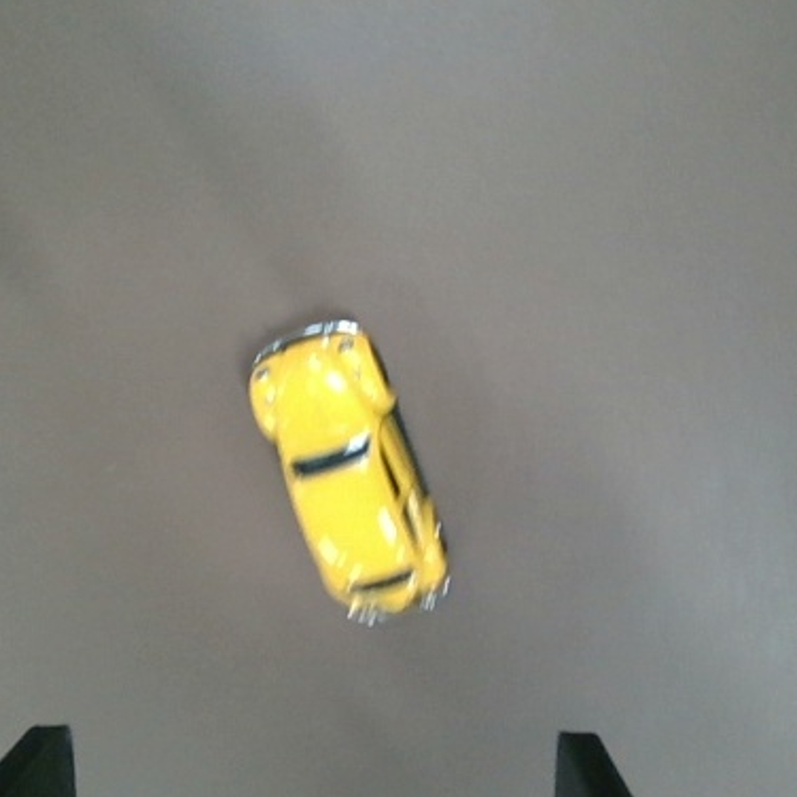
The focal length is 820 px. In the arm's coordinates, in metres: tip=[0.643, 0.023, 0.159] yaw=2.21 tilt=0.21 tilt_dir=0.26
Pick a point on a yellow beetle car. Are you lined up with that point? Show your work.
Yellow beetle car: pixel (346, 473)
Where the gripper would land: (369, 513)
Offset right in the picture ≈ -0.007 m
Offset up in the picture ≈ 0.014 m
Picture right, in the arm's axes = (cos(yaw), sin(yaw)) = (cos(2.21), sin(2.21)) = (-0.597, 0.803)
Picture up, in the arm's axes = (-sin(yaw), cos(yaw)) = (-0.803, -0.597)
Move = offset right · picture right + offset up · picture up = -0.007 · (-0.597, 0.803) + 0.014 · (-0.803, -0.597) = (-0.007, -0.014) m
Target = tip + move = (0.643, 0.023) + (-0.007, -0.014) = (0.636, 0.009) m
Distance to move = √((-0.007)² + (-0.014)²) = 0.016 m
Lined up (within 0.02 m)? 0.016 < 0.02, so yes
